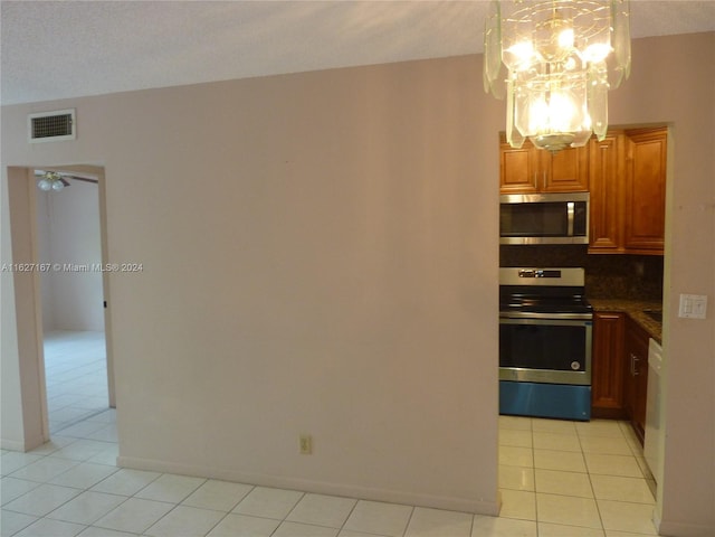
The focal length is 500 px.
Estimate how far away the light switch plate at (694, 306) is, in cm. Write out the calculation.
Edge pixels: (678, 306), (707, 306)
Actual size ~ 13.2 cm
Size in the image = 707 - 678 = 29 px
Distance from the camera = focal length * actual size / size in the image = 500 * 13.2 / 29 = 227.6 cm
